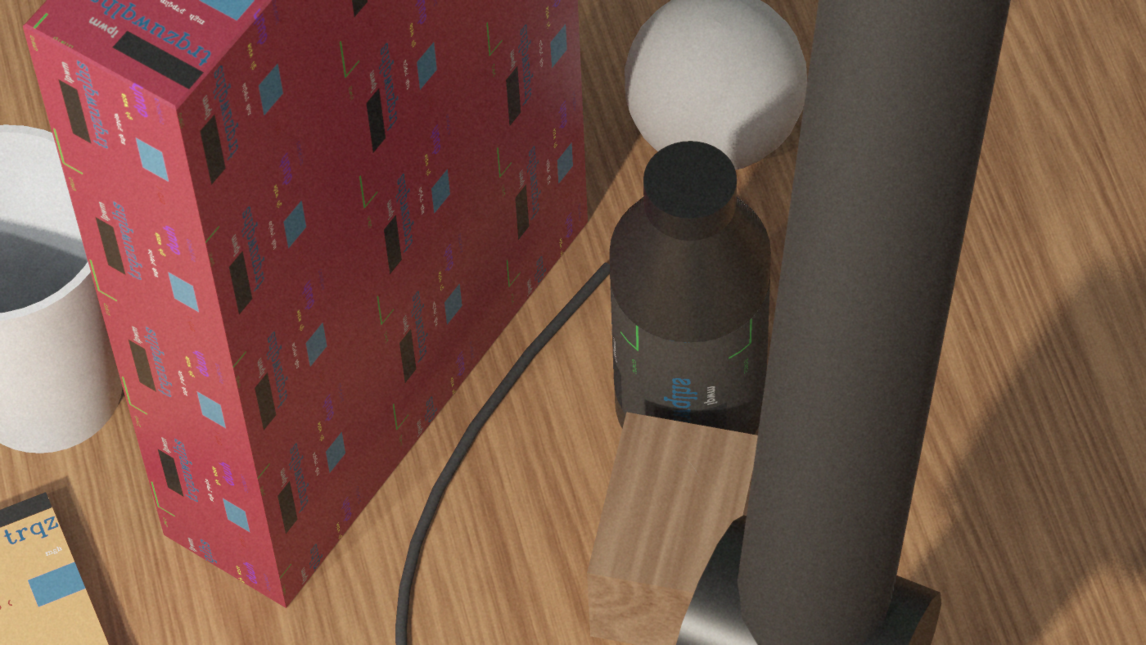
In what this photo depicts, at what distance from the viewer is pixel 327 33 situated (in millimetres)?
977

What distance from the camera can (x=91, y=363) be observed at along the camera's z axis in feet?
3.82

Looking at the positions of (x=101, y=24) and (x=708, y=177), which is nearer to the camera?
(x=101, y=24)

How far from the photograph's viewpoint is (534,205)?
3.913 feet

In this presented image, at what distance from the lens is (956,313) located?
4.018ft

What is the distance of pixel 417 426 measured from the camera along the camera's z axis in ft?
3.92

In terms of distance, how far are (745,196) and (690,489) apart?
15.8 cm

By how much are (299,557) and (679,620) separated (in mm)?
132

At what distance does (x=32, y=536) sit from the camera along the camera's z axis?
117.4 centimetres

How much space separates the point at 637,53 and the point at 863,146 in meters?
0.42

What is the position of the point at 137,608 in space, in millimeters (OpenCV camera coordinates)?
(-150, 98, 1172)

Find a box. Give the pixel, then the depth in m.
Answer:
[306, 235], 1.033 m

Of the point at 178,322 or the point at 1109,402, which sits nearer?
the point at 178,322

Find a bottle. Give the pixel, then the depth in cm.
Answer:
(690, 295), 110.7 cm

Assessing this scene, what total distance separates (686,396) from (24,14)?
0.33 metres

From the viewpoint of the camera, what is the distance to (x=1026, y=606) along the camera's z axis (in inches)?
45.76

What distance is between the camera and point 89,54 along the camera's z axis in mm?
927

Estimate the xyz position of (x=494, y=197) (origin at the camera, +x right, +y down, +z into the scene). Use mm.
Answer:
(-27, -42, 1155)

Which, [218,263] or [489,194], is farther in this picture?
[489,194]
